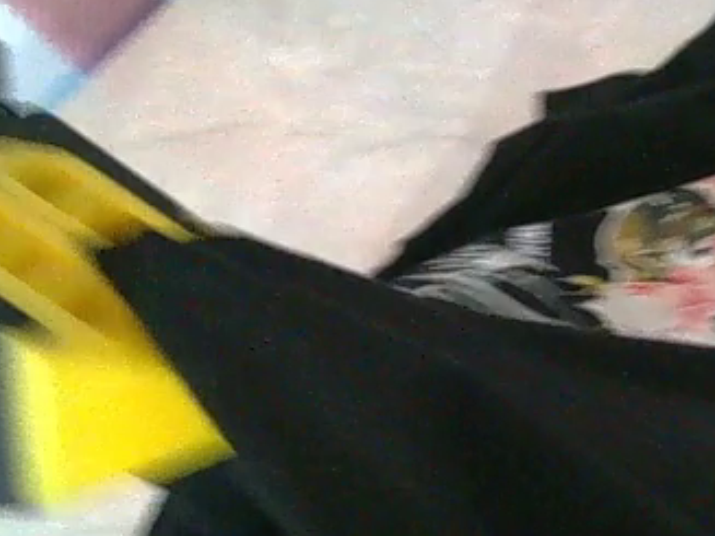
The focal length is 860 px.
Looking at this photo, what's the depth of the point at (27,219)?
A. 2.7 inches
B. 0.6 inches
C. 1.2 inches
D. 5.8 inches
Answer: D. 5.8 inches
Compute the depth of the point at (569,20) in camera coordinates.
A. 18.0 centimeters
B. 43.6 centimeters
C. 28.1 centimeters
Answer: B. 43.6 centimeters
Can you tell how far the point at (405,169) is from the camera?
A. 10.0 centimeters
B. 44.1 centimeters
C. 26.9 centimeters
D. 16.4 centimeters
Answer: B. 44.1 centimeters
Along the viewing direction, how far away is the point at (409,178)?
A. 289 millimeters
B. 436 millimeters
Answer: B. 436 millimeters
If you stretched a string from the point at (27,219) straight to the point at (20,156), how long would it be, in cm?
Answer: 1.7 centimeters
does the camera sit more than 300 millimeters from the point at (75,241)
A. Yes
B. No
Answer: B. No
